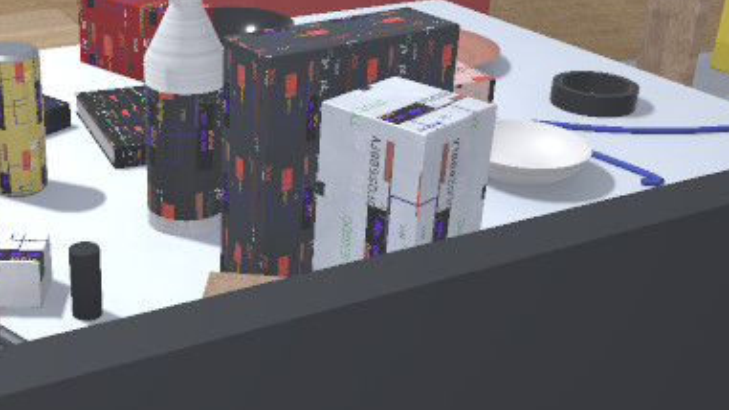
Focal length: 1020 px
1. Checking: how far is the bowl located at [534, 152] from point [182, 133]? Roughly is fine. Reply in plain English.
It comes to 40 cm.
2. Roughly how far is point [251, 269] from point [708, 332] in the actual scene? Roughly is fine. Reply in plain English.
About 39 cm apart.
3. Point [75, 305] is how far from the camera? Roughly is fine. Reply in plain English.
I'd estimate 71 cm.
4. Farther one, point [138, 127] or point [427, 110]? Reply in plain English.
Probably point [138, 127].
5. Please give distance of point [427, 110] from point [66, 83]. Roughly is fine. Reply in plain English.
It's about 70 cm.
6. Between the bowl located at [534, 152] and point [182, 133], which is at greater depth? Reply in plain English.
The bowl located at [534, 152] sits farther back.
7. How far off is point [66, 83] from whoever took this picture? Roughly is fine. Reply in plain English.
Its depth is about 119 cm.
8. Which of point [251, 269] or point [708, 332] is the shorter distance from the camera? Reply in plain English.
Point [708, 332] is closest.
